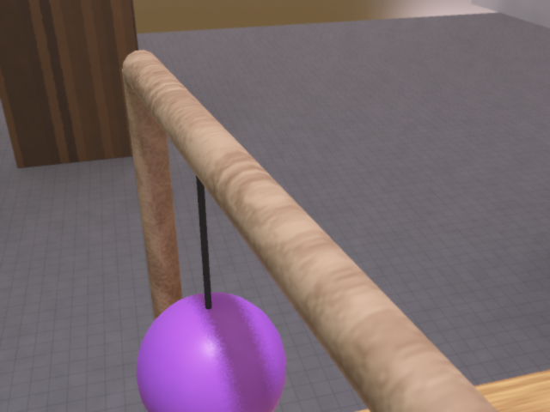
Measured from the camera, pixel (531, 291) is 1811 millimeters away.
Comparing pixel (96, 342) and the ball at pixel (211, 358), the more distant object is pixel (96, 342).
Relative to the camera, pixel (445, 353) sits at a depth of 1583 millimeters.
